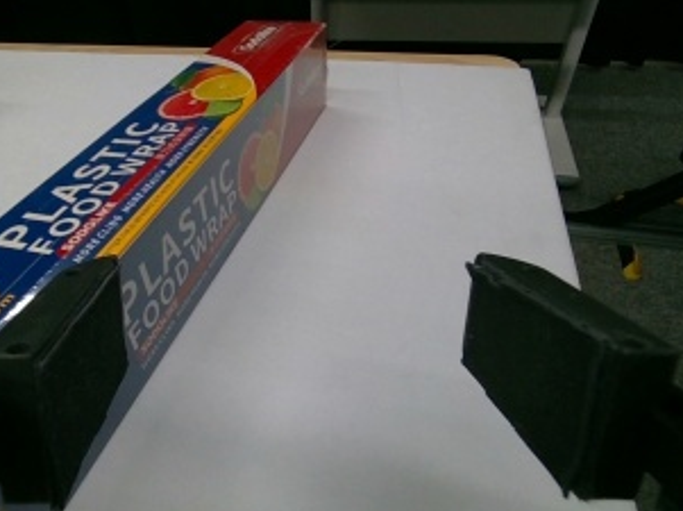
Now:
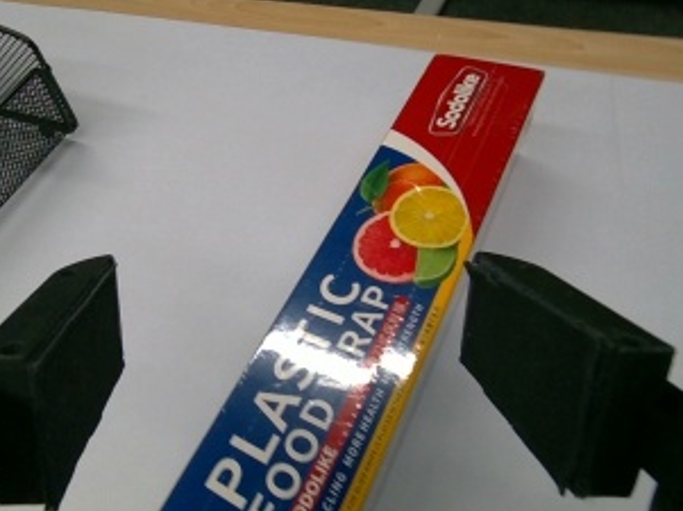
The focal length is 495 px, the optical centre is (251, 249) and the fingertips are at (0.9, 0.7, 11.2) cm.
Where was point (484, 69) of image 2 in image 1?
[279, 24]
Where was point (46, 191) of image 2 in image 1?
out of view
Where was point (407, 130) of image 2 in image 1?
[216, 53]
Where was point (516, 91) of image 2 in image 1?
[300, 32]
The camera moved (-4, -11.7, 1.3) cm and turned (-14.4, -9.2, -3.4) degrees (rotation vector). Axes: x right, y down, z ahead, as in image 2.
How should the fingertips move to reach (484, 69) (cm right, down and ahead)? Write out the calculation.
In image 1: (279, 24)
Lens distortion: small
With the camera's turn undone = (279, 24) rotated by (14.4, 9.2, 3.4) degrees = (393, -154)
Shift in y = -154 - 69 = -223 px
Pixels from centre = -154 - 249 = -403 px
Depth = (focal length × move down - pixels from centre × move ahead) / shift = (495 × (-11.7) - (-403) × 1.3) / (-223) = (-5791.5 - (-523.9)) / (-223) = -5267.6 / (-223) = 23.6 cm
Right of the camera = (x - centre x) × depth / focal length = (484 - 251) × 23.6 / 495 = 11.1 cm
Down from the camera = (y - centre y) × depth / focal length = (69 - 249) × 23.6 / 495 = -8.6 cm
Offset = (right, down, depth) - fingertips = (11.1, -8.6, 23.6) - (0.9, 0.7, 11.2) = (10.2, -9.3, 12.4) cm
Between the fingers? no
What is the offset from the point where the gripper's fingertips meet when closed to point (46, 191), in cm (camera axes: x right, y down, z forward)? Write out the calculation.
In image 1: out of view, so can't triangulate
Depth ≈ 31.6 cm
Right of the camera = (x - centre x) × depth / focal length = (46 - 251) × 31.6 / 495 = -13.1 cm
Down from the camera = (y - centre y) × depth / focal length = (191 - 249) × 31.6 / 495 = -3.7 cm
Offset = (right, down, depth) - fingertips = (-13.1, -3.7, 31.6) - (0.9, 0.7, 11.2) = (-14.0, -4.4, 20.4) cm
Between the fingers? no
